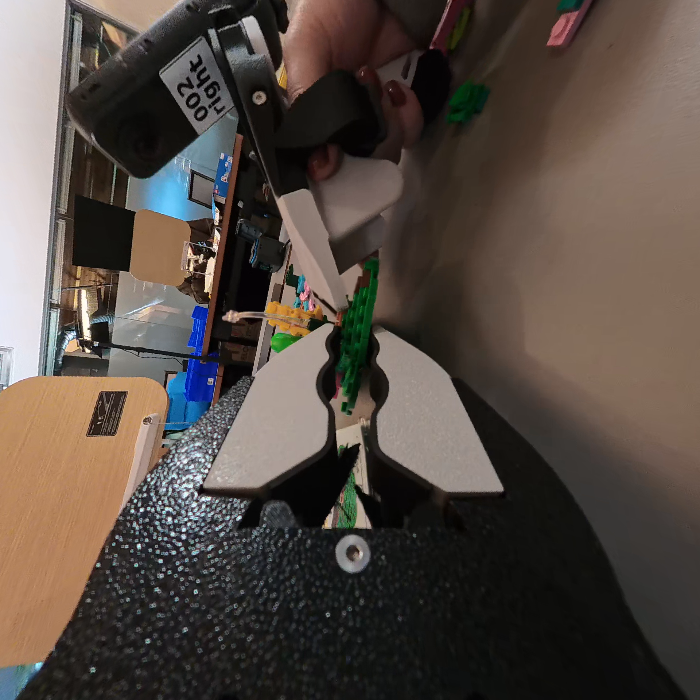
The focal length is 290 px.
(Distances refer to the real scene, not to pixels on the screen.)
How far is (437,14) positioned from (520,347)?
18.3 cm

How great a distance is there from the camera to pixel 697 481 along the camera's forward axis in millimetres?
63

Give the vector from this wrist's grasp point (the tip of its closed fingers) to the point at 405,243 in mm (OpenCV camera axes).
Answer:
(34, -57, 39)

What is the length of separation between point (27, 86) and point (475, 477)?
457.2cm

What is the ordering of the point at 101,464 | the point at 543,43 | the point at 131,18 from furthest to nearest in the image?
the point at 131,18 → the point at 101,464 → the point at 543,43

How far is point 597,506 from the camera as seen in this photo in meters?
0.078

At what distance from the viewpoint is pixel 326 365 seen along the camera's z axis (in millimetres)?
100

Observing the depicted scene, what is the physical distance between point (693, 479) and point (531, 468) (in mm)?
32

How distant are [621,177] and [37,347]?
4489 millimetres

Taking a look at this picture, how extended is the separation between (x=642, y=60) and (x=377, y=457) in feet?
0.438

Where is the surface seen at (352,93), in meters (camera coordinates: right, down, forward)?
(0.001, -0.102, 0.117)

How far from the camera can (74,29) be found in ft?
8.882

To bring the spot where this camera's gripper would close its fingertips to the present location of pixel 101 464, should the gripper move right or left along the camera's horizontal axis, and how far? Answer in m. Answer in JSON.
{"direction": "left", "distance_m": 0.357}

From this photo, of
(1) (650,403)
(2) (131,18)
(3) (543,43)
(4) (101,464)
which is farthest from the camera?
(2) (131,18)

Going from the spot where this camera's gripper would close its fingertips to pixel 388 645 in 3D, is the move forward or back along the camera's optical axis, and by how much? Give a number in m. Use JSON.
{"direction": "back", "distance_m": 0.104}

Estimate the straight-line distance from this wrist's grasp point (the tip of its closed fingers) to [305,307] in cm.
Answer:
21.3

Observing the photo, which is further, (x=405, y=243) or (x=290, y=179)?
(x=405, y=243)

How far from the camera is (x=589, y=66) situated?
9.7 cm

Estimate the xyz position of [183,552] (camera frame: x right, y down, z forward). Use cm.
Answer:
(-3.0, 3.6, 5.3)

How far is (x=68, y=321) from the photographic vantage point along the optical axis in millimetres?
3439

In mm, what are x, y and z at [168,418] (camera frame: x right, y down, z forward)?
(-1219, 463, 1977)

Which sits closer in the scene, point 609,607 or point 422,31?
point 609,607

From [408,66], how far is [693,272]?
16.8 cm

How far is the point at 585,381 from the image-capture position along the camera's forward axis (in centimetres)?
8.4

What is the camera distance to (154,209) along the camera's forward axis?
10.829ft

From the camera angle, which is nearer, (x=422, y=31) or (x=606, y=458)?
(x=606, y=458)

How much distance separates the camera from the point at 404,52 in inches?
6.21
